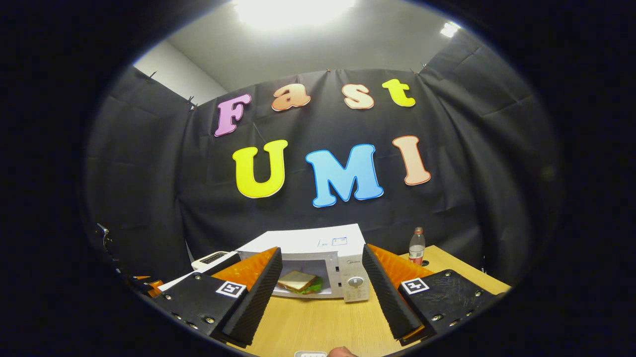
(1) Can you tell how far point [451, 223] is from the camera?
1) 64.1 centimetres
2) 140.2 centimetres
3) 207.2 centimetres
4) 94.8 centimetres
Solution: 1
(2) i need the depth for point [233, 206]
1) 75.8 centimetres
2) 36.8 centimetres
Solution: 1
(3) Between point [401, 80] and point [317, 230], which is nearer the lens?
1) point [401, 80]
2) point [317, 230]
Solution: 2
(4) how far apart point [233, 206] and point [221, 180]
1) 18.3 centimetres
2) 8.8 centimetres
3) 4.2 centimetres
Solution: 1
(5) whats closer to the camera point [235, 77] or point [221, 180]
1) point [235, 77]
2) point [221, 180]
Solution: 2
